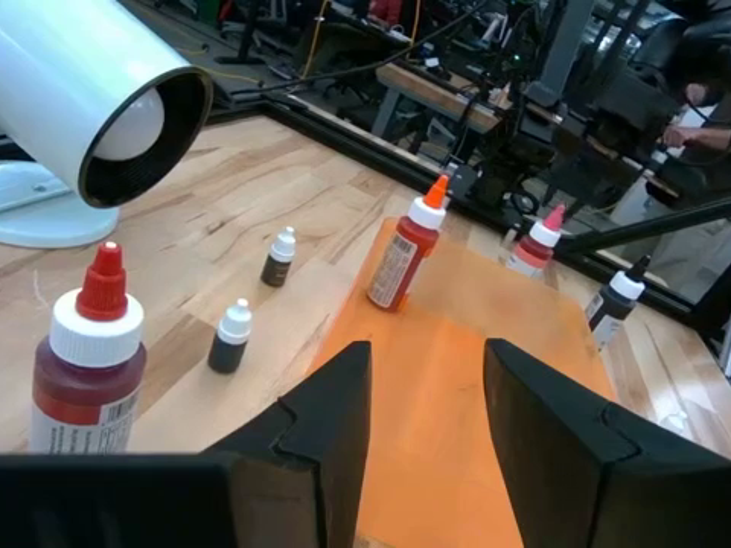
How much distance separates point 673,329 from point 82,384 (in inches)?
29.14

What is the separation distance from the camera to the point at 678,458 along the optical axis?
0.183ft

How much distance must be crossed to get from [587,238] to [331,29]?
172.17 inches

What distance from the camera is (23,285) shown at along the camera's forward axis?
299mm

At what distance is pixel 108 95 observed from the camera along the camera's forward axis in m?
0.27

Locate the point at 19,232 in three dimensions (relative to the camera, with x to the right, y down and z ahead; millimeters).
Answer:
(-220, -26, 322)

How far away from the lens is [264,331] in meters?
0.34

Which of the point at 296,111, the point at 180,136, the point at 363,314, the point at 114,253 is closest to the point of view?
the point at 114,253

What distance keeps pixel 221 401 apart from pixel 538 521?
0.23 metres

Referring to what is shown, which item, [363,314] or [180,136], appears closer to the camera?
[180,136]

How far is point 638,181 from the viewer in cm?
45.5

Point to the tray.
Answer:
[475,373]

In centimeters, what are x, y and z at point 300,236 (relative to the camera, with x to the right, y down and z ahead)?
(-6.2, -3.6, 48.4)

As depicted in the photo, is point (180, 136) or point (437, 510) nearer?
point (437, 510)

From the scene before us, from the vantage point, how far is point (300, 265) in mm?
437

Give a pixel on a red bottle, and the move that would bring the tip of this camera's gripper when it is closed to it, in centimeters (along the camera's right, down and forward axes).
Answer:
[89,350], offset (-10.5, 0.5, 5.5)

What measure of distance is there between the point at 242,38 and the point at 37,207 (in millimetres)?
4824

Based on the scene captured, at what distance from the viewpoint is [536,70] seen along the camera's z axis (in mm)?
487

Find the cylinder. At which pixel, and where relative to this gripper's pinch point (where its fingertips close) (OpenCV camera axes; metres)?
[57, 92], offset (-0.176, -0.115, 0.155)

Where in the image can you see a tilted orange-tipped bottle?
(407,250)

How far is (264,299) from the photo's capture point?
37.6 centimetres
